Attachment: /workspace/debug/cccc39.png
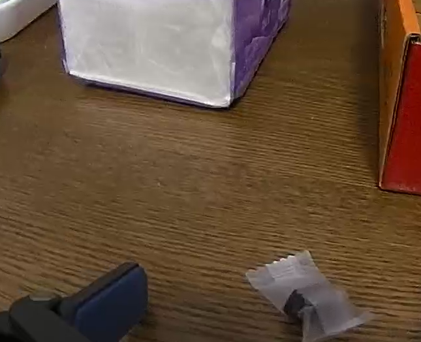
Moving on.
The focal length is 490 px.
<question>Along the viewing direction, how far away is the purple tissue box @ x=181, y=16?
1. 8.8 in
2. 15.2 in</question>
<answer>1</answer>
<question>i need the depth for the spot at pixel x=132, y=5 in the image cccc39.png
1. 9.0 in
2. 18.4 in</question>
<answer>1</answer>
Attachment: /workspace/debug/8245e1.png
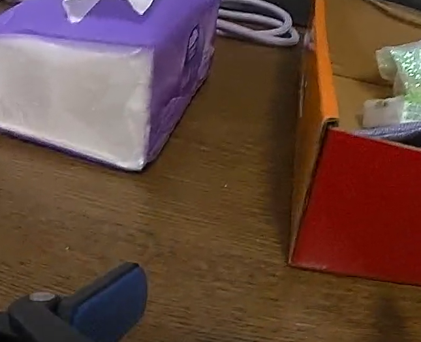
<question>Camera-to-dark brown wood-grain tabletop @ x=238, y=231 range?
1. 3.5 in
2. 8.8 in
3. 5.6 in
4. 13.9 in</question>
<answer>2</answer>
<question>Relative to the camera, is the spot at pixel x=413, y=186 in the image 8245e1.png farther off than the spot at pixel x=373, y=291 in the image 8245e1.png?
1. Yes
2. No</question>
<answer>2</answer>
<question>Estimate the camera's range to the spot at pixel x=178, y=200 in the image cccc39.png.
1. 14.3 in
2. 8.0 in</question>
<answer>2</answer>
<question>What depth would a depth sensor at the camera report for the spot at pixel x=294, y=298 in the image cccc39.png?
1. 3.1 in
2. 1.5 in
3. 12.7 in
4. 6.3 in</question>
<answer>4</answer>
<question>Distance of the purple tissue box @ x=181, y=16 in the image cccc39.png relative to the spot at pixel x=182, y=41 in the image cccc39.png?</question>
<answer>0.5 in</answer>
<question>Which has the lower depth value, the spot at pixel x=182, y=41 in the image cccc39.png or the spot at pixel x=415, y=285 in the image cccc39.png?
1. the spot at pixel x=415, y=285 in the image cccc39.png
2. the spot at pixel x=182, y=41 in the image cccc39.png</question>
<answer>1</answer>
